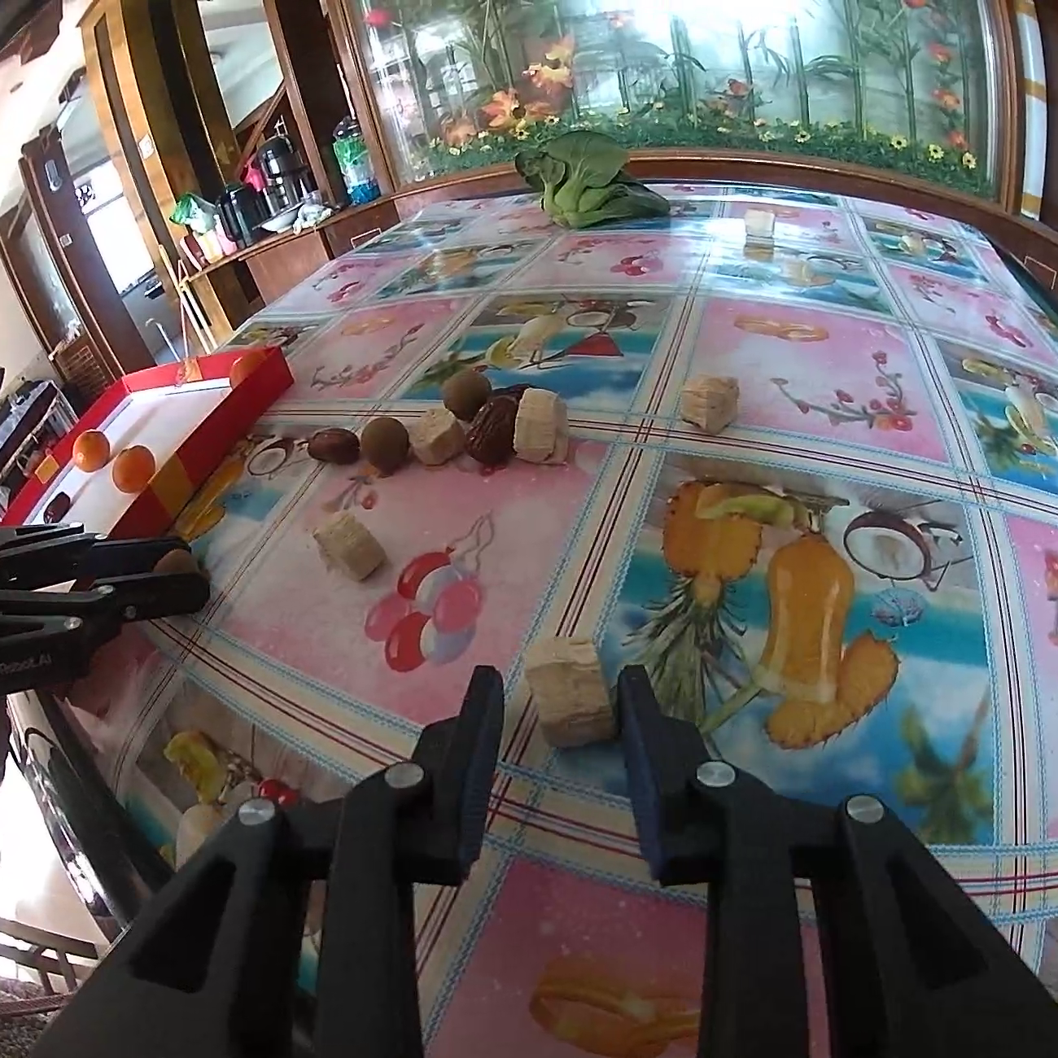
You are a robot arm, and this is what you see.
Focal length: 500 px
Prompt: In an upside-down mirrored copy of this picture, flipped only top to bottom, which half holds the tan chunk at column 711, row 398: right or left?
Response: right

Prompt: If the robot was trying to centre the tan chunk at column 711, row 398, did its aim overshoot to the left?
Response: yes

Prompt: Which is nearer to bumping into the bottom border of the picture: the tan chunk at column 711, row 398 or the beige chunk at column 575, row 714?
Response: the beige chunk

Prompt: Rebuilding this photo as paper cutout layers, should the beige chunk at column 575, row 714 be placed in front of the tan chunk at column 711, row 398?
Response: yes

